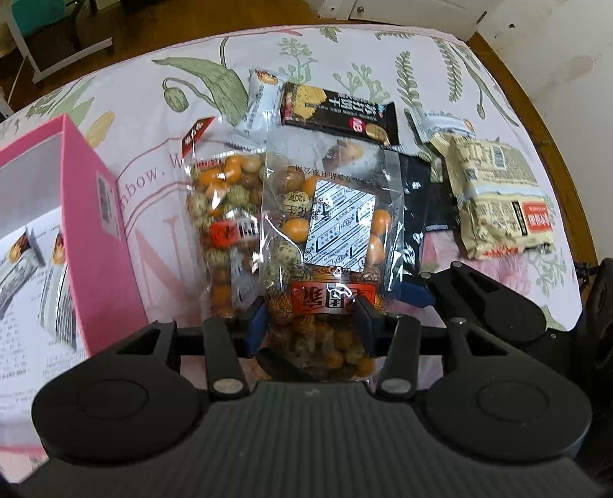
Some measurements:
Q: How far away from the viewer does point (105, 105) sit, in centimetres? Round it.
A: 24
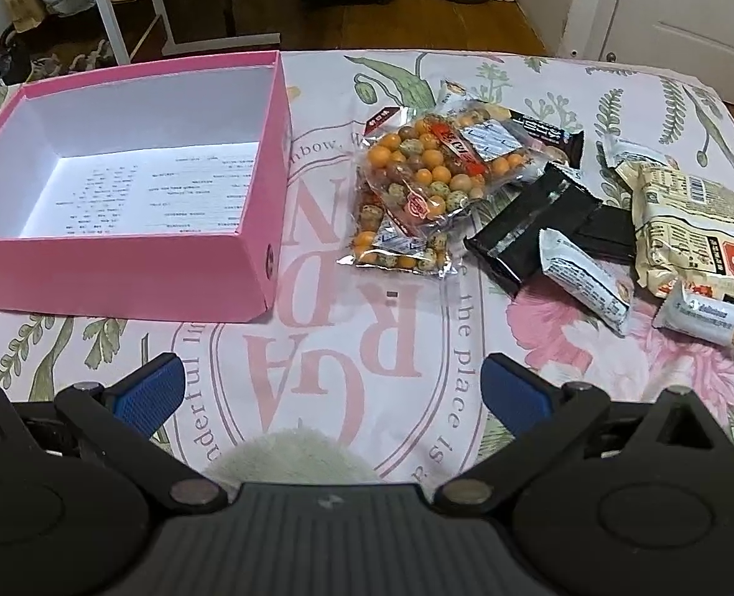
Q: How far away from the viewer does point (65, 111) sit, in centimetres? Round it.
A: 37
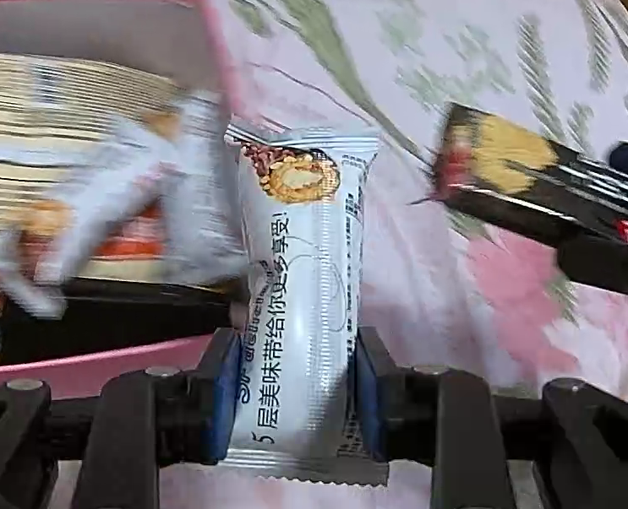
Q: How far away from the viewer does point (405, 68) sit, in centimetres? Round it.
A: 50
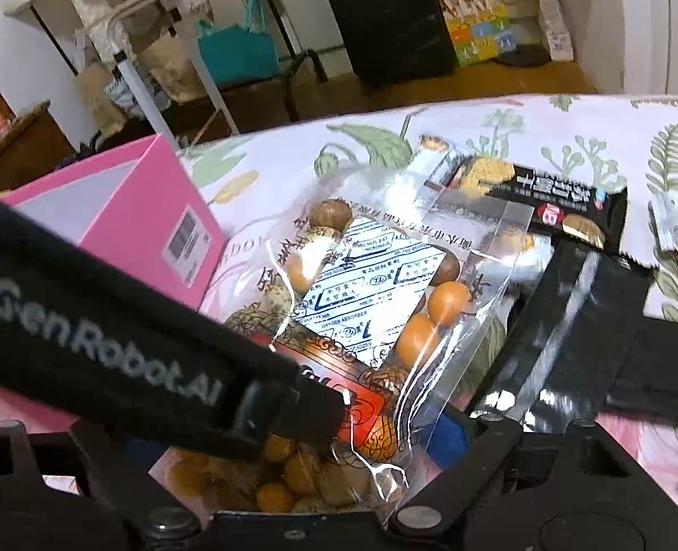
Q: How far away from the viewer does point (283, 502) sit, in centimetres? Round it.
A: 12
